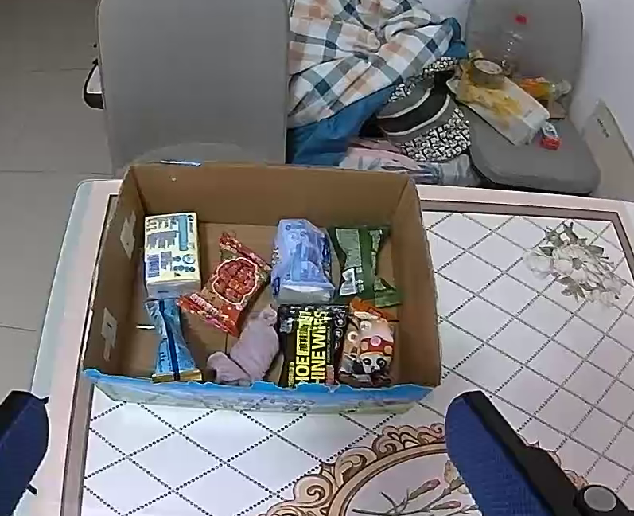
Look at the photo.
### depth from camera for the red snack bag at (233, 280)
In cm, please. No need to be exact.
54 cm

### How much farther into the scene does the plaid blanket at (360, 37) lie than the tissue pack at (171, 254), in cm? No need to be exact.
57 cm

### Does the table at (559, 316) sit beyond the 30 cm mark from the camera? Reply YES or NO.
YES

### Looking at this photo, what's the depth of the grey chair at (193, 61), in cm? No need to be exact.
87 cm

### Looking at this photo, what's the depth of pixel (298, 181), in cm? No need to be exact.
55 cm

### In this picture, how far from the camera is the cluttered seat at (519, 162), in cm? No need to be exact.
116 cm

